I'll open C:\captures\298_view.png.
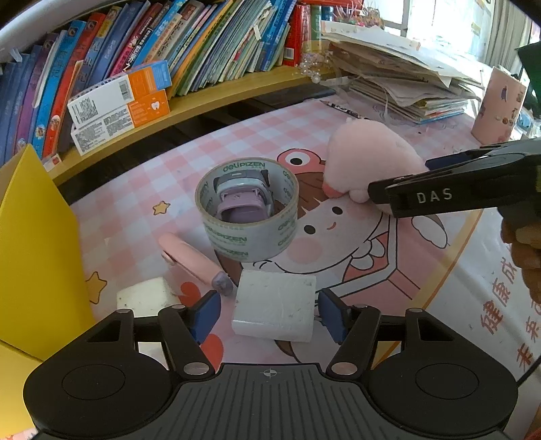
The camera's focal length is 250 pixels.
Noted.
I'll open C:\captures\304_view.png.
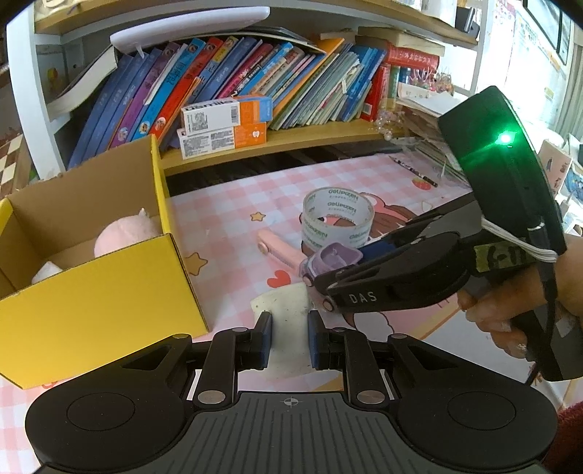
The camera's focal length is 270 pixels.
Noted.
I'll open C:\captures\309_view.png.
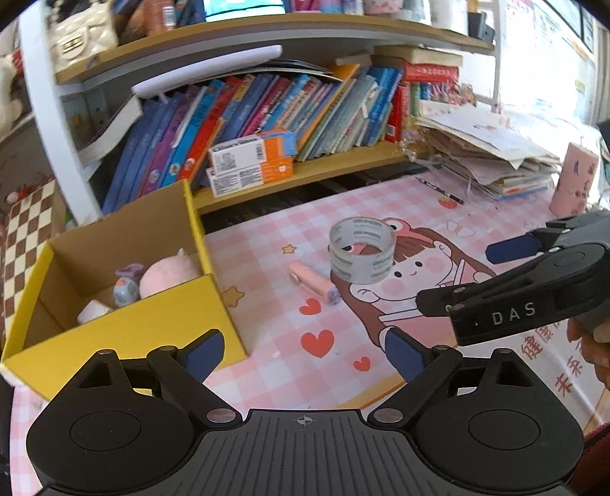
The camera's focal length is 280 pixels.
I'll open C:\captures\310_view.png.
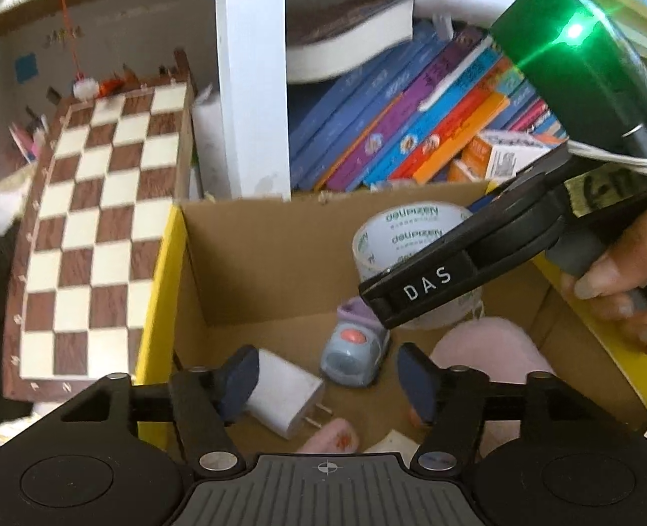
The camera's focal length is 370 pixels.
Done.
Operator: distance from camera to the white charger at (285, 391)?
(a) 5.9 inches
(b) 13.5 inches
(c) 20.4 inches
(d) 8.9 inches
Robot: d
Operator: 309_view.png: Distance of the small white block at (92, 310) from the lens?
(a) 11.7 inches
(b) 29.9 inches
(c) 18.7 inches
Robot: a
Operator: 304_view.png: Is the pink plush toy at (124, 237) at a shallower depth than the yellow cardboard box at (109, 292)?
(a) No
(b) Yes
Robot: a
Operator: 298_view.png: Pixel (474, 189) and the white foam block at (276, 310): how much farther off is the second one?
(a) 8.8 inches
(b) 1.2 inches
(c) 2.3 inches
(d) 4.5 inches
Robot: c
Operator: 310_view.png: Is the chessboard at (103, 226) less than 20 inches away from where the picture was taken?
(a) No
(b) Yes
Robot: b
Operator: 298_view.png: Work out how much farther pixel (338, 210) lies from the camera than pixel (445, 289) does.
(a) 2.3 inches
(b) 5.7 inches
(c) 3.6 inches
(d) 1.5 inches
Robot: a
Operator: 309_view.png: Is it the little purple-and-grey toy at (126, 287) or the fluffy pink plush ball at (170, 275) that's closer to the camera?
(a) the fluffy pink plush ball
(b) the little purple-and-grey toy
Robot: a
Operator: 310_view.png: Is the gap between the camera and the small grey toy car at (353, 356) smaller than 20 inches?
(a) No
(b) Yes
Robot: b
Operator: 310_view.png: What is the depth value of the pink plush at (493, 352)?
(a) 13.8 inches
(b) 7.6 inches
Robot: b
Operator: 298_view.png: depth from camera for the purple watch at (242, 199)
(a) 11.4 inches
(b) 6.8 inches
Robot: b
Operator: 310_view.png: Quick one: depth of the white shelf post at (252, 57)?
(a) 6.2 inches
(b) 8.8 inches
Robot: b
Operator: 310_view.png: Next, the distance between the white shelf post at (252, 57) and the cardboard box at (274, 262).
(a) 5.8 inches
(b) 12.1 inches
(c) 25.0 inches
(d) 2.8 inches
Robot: a
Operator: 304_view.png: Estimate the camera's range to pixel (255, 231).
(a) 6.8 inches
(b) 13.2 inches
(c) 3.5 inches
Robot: b
